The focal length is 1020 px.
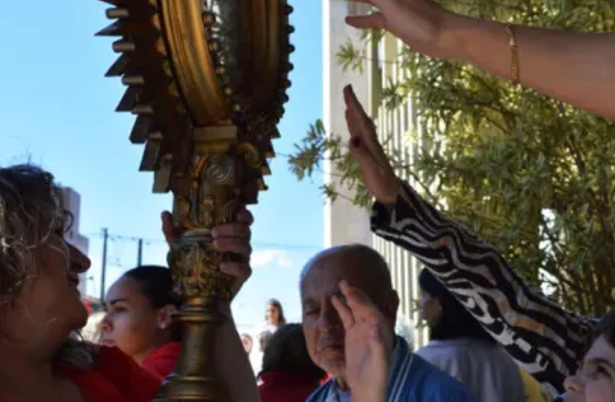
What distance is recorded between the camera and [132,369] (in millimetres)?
2063

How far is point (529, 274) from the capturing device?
410 cm

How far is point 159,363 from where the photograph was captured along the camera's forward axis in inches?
131

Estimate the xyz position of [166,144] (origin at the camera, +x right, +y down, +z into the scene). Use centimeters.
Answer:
(-23, -9, 171)

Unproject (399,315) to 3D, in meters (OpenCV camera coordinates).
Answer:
(0.98, 1.22, 10.84)

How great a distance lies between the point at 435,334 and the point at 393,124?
608 cm

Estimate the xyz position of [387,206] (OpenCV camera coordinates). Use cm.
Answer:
(20, 1, 255)

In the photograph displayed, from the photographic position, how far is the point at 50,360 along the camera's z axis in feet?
6.21

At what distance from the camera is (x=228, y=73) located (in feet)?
5.86

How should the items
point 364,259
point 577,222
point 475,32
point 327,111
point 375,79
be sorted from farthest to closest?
point 327,111 → point 375,79 → point 577,222 → point 364,259 → point 475,32

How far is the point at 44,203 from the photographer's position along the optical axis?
1849 mm

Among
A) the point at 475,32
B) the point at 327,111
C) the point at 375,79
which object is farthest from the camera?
the point at 327,111

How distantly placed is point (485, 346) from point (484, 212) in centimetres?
58

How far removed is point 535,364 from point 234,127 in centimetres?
117

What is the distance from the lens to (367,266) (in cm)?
302

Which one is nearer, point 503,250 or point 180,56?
point 180,56

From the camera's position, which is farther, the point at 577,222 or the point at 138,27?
the point at 577,222

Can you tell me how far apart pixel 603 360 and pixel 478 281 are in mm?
816

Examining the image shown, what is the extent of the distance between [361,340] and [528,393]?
10.5 feet

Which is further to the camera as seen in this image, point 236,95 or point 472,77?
point 472,77

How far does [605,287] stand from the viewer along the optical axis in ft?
13.5

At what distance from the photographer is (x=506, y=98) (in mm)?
4438

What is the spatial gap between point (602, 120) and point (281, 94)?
2.48 metres
